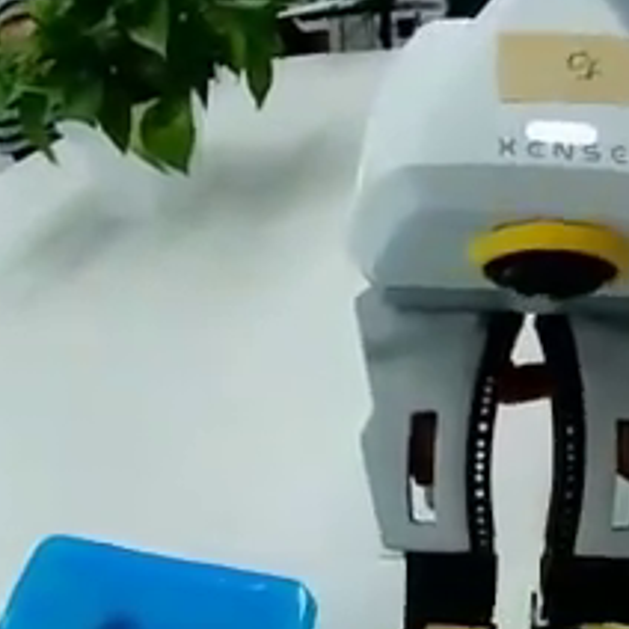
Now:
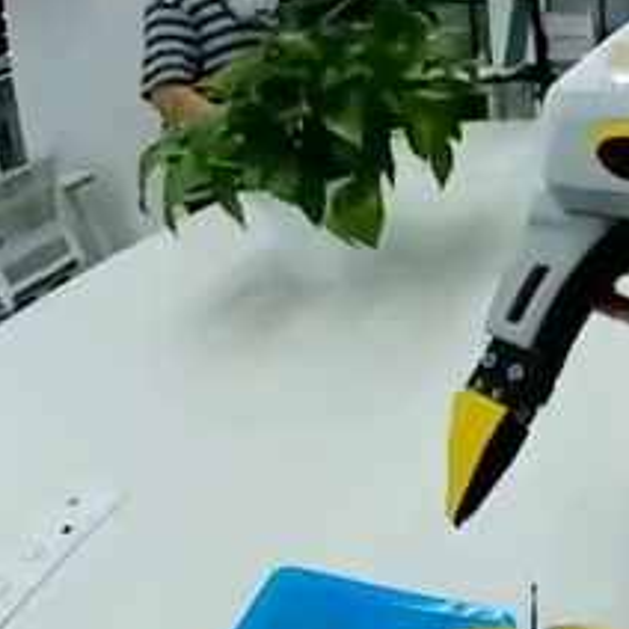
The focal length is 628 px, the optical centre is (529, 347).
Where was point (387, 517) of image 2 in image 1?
[183, 476]
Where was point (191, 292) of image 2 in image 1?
[7, 240]
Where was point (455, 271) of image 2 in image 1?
[278, 197]
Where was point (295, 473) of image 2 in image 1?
[88, 425]
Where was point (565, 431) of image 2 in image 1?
hidden
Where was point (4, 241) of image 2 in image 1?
out of view
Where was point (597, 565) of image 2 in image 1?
hidden
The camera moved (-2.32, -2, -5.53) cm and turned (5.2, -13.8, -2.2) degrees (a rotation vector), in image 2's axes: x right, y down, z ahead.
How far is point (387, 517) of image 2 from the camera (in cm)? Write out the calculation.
Match in image 1: (183, 476)
Lens distortion: too large to triangulate
Depth by eye ≈ 37.9 cm
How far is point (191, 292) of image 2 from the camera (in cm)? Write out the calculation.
Match in image 1: (7, 240)
Lens distortion: too large to triangulate
Depth by eye ≈ 76.0 cm
